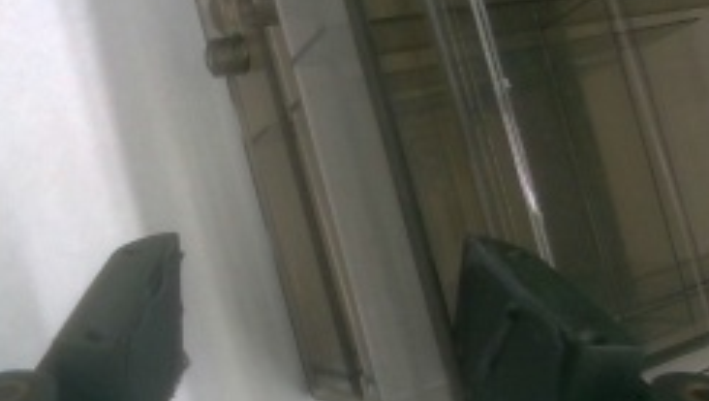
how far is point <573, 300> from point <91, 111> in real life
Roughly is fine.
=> Approx. 6 in.
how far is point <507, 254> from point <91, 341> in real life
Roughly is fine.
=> Approx. 2 in.
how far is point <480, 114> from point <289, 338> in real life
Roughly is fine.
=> Approx. 4 in.
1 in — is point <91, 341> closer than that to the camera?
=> No.
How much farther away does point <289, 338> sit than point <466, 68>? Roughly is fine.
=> Approx. 3 in.
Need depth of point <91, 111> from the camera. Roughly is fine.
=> Approx. 7 in.
